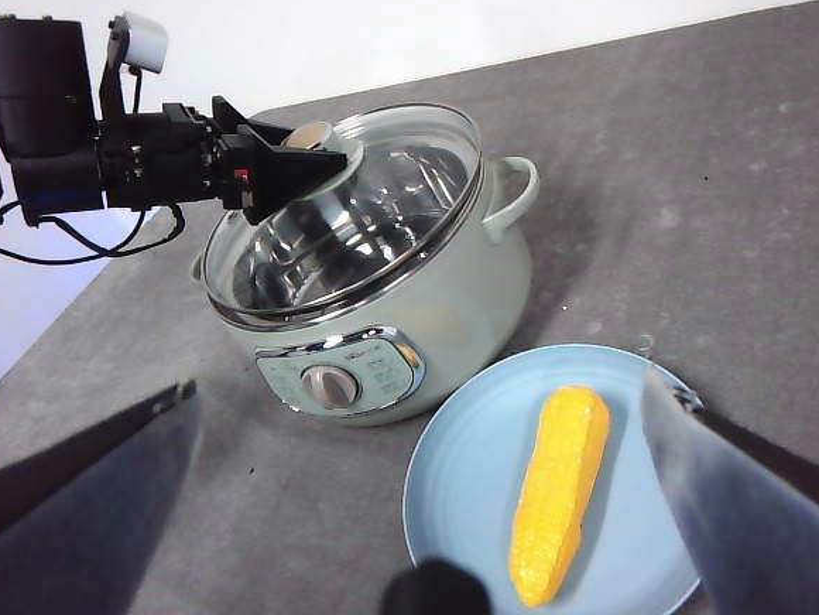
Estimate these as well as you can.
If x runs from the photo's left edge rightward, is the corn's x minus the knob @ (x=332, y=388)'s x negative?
no

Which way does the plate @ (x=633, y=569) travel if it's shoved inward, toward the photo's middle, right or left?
left

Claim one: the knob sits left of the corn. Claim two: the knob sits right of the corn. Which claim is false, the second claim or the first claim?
the second claim

